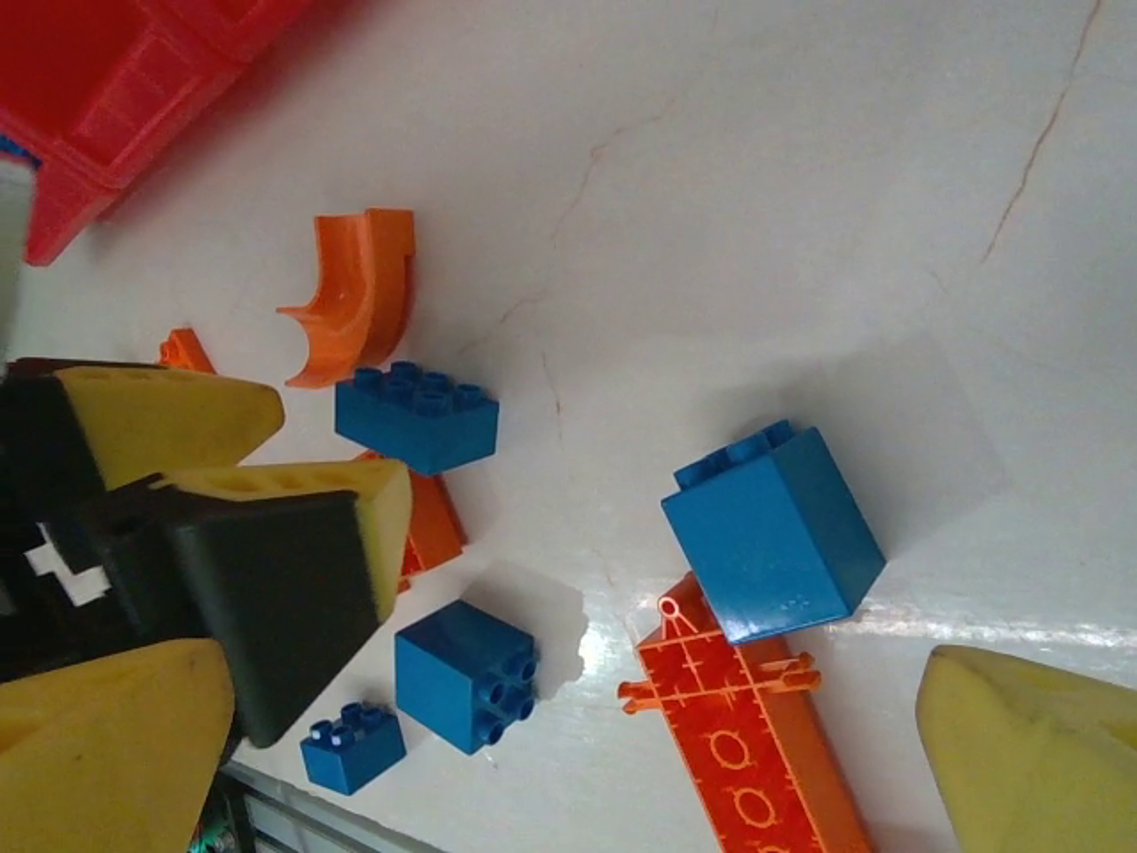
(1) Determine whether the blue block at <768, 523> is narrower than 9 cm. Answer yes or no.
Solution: yes
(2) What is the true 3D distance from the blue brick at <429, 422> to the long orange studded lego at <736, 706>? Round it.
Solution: Around 12 cm, point to point.
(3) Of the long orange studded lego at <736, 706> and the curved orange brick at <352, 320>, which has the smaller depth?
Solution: The long orange studded lego is nearer the lens.
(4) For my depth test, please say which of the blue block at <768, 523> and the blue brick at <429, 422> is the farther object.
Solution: The blue brick is further.
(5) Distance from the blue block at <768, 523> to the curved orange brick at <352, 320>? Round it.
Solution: About 17 cm apart.
